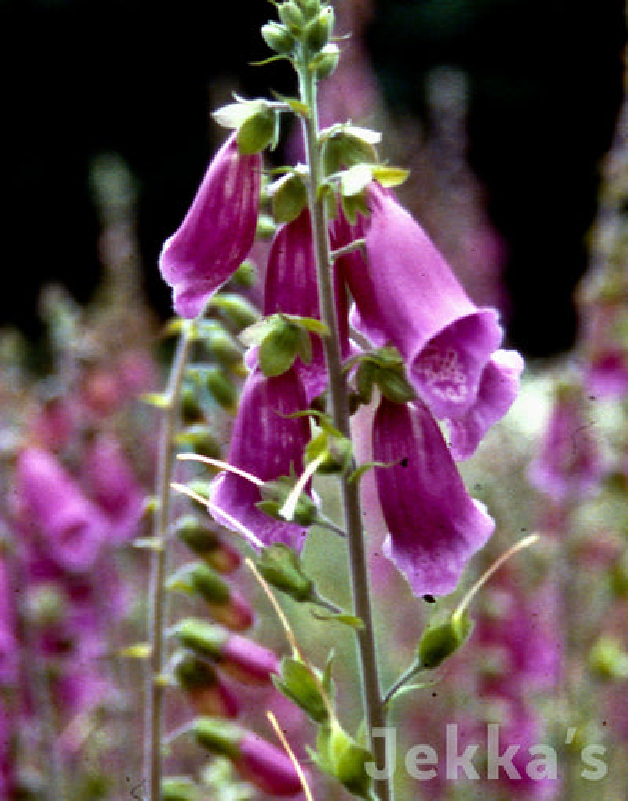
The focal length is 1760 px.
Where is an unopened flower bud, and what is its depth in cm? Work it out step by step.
Location: (230, 651)
Endpoints: (178, 625), (278, 672)
Apparent size = sqrt((278 - 178)^2 + (672 - 625)^2) = 110 px
Real size ≈ 2.5 cm
Depth = focal length * real size / apparent size = 1760 * 2.5 / 110 = 40.0 cm
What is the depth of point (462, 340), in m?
0.302
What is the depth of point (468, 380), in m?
0.296
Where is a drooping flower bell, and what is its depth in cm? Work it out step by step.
Location: (430, 322)
Endpoints: (371, 187), (490, 423)
Apparent size = sqrt((490 - 371)^2 + (423 - 187)^2) = 264 px
Real size ≈ 4.6 cm
Depth = focal length * real size / apparent size = 1760 * 4.6 / 264 = 30.7 cm
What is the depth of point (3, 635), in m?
0.494
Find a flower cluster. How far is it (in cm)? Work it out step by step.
Location: (382, 322)
Endpoints: (222, 149), (473, 552)
Apparent size = sqrt((473 - 222)^2 + (552 - 149)^2) = 475 px
Real size ≈ 8.4 cm
Depth = focal length * real size / apparent size = 1760 * 8.4 / 475 = 31.1 cm
